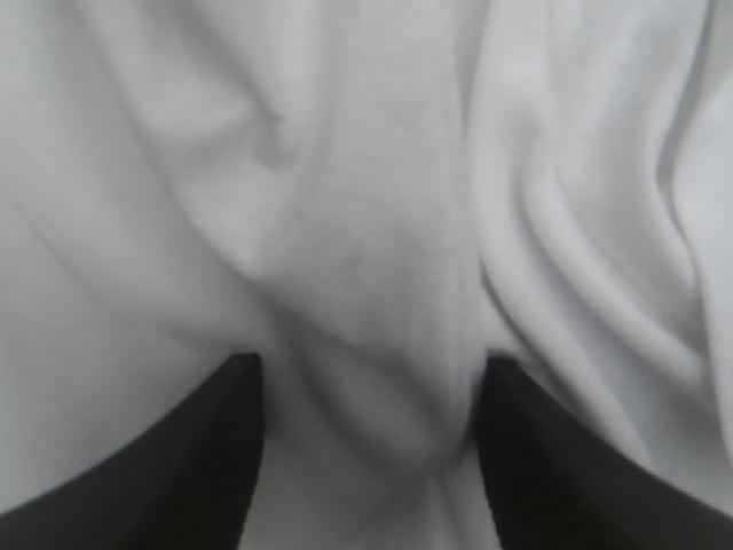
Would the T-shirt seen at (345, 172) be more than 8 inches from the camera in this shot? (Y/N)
N
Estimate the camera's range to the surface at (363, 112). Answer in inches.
4.0 inches
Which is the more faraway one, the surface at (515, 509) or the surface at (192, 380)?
The surface at (192, 380)
